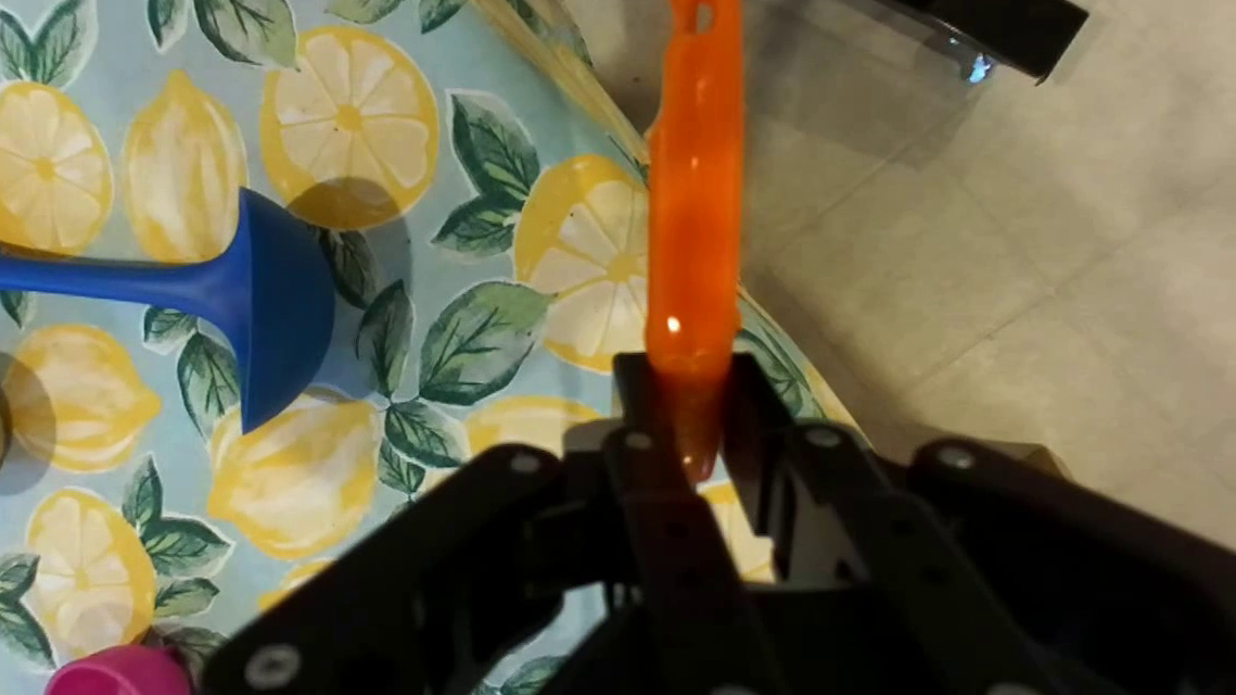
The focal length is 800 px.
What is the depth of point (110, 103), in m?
0.336
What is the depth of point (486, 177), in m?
0.290
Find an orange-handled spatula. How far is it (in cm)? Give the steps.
Position in the image: (697, 197)
Opposite edges: (648, 211), (740, 212)
Span in pixels = √((740 - 648)² + (212 - 211)²) = 92 px
Real span ≈ 1.7 cm
Distance from the camera = focal length · real span / span in pixels = 800 · 1.7 / 92 = 14.8 cm
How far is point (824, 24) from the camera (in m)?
0.953
